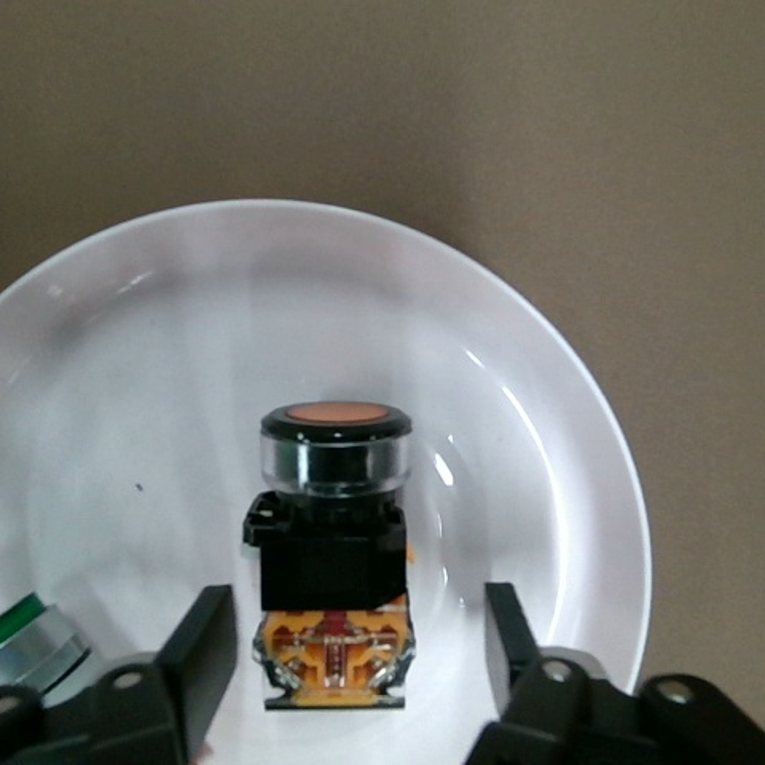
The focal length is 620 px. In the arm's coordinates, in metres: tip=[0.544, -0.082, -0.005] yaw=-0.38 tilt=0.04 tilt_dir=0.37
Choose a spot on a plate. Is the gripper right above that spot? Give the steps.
Plate: pixel (126, 400)
Where the gripper would land: (358, 609)
Gap right in the image: about -0.056 m
Gap up in the image: about 0.057 m
Image right, in the arm's axes = (cos(yaw), sin(yaw)) = (cos(-0.38), sin(-0.38)) = (0.929, -0.371)
Image up, in the arm's axes = (-sin(yaw), cos(yaw)) = (0.371, 0.929)
Move = gap right * image right + gap up * image up = -0.056 * (0.929, -0.371) + 0.057 * (0.371, 0.929) = (-0.031, 0.074) m
Goal = tip + move = (0.544, -0.082) + (-0.031, 0.074) = (0.513, -0.008) m
Distance to move = sqrt((-0.031)^2 + 0.074^2) = 0.080 m
Lined up (within 0.02 m)? 0.080 >= 0.02, so no
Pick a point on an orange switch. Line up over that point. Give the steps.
Orange switch: pixel (333, 544)
Where the gripper would land: (358, 609)
Gap right in the image: about -0.004 m
Gap up in the image: about 0.029 m
Image right, in the arm's axes = (cos(yaw), sin(yaw)) = (cos(-0.38), sin(-0.38)) = (0.929, -0.371)
Image up, in the arm's axes = (-sin(yaw), cos(yaw)) = (0.371, 0.929)
Move = gap right * image right + gap up * image up = -0.004 * (0.929, -0.371) + 0.029 * (0.371, 0.929) = (0.007, 0.028) m
Goal = tip + move = (0.544, -0.082) + (0.007, 0.028) = (0.551, -0.054) m
Distance to move = sqrt(0.007^2 + 0.028^2) = 0.029 m
Lined up before the move (within 0.02 m)? 0.029 >= 0.02, so no
